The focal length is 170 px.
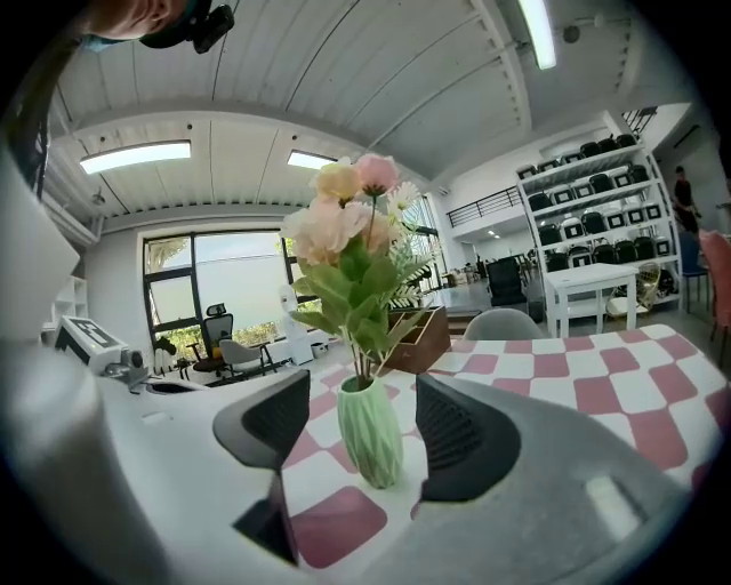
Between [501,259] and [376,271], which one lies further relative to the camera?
[501,259]

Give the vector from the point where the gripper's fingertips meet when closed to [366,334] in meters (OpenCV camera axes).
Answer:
(0.010, -0.020, 0.015)

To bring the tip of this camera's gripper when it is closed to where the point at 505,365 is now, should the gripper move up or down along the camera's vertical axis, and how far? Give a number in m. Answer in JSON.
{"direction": "down", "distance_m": 0.094}

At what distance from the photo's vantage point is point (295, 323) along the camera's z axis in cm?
265.3

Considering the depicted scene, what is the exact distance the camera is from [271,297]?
305.9cm

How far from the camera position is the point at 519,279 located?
193.9 cm

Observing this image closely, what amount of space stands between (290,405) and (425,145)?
311.7cm

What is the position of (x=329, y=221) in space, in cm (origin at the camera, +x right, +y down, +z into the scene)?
(-2.2, -4.6, 11.2)

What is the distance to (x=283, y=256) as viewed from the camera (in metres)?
3.260

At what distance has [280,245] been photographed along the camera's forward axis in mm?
3262

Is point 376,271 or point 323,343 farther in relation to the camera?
point 323,343

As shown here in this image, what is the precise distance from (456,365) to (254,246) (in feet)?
11.866

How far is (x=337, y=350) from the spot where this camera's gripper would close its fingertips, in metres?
3.116

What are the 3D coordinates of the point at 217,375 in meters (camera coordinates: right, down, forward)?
(-1.933, 1.165, 1.761)

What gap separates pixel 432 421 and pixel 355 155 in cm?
286.7

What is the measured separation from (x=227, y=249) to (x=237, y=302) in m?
0.981

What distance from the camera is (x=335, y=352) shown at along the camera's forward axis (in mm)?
2886

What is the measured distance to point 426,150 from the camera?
2159 mm

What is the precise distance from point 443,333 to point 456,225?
595.7 centimetres

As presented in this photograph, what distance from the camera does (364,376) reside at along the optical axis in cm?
13.7

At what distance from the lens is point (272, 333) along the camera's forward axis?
2984 millimetres

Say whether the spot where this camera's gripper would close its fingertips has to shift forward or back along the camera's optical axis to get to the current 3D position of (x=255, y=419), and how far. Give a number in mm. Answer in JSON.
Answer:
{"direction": "back", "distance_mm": 50}

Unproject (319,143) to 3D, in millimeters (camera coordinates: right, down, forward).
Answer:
(-534, -1819, 1750)

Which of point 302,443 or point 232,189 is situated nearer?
point 302,443

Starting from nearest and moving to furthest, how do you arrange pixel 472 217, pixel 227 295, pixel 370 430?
1. pixel 370 430
2. pixel 227 295
3. pixel 472 217

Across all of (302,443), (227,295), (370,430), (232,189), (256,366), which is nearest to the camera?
(370,430)

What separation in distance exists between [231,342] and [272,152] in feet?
7.358
